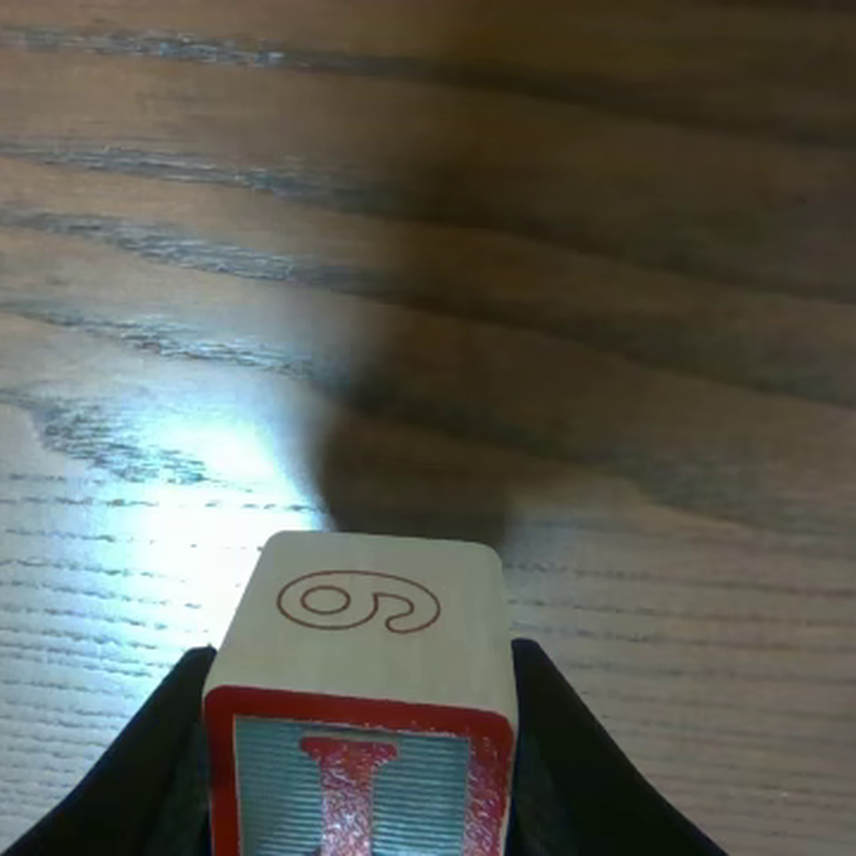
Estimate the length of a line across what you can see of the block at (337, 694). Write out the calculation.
Physical span ≈ 2.9 cm
Edges: (205, 694), (514, 694)
Apparent span = 514 − 205 = 309 px
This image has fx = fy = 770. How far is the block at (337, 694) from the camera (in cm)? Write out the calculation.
Distance = focal length × physical span ÷ apparent span = 770 × 2.9 ÷ 309 = 7.2 cm
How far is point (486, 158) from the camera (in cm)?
10.0
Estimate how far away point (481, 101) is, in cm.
9.7
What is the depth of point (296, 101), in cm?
10.0
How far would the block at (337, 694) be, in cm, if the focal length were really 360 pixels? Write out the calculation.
Distance = focal length × physical span ÷ apparent span = 360 × 2.9 ÷ 309 = 3.4 cm
